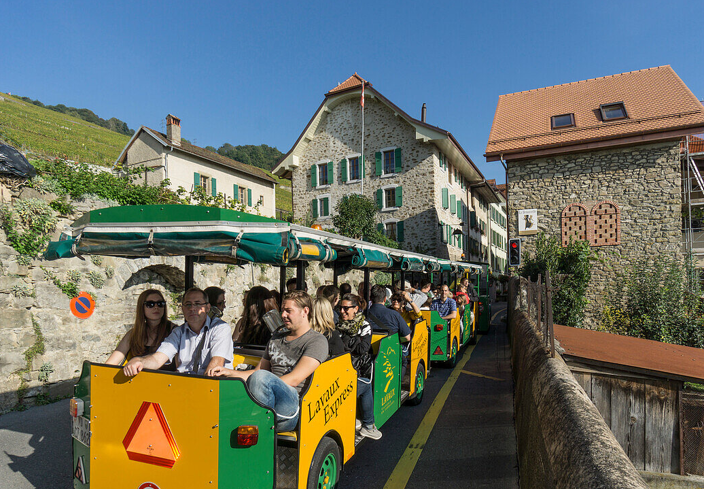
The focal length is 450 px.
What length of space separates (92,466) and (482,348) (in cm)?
1101

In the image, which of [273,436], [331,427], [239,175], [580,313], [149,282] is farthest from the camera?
[239,175]

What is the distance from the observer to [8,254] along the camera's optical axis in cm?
696

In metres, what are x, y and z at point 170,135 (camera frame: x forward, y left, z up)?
(29.74, 12.08, 7.28)

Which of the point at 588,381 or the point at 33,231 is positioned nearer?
the point at 588,381

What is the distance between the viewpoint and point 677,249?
17747mm

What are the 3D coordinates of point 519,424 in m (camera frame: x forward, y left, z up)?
(4.94, -1.85, -1.99)

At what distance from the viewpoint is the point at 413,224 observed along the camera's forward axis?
91.4 feet

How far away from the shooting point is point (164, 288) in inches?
381

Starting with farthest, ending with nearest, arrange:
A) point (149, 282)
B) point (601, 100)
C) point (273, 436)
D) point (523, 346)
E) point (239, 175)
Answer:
point (239, 175) > point (601, 100) > point (149, 282) > point (523, 346) > point (273, 436)

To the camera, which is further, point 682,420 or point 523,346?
point 523,346

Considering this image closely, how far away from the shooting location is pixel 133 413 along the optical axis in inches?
120

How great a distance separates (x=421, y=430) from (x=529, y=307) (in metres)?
4.11

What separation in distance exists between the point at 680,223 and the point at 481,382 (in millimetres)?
14588

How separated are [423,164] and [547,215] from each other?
30.9 ft

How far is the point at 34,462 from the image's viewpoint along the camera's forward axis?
4957 millimetres

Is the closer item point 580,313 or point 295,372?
point 295,372

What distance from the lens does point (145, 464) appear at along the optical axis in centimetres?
298

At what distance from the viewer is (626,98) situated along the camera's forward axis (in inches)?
837

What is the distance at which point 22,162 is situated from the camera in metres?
7.35

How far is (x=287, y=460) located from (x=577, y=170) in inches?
785

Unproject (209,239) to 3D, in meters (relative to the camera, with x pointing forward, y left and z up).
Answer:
(3.73, 1.19, 0.05)

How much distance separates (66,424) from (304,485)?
15.0 ft
